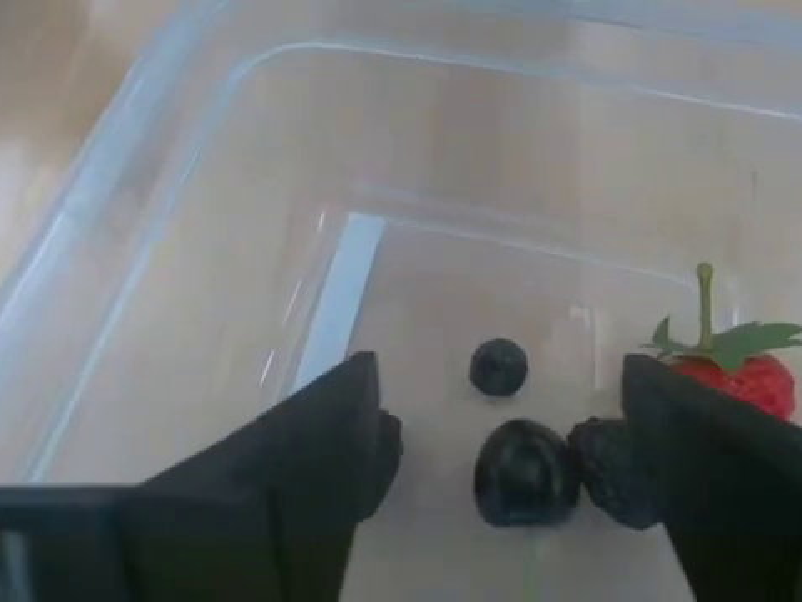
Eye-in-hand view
**Question:** Rotate this picture by 180°. Which side is the dark berry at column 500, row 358 on relative to the strawberry at column 727, row 362, right or left?
**Answer:** right

**Question:** Would a hand coming straight in from the right edge of the frame pass the strawberry at column 727, row 362's horizontal position before reaching the dark berry's?
**Answer:** yes

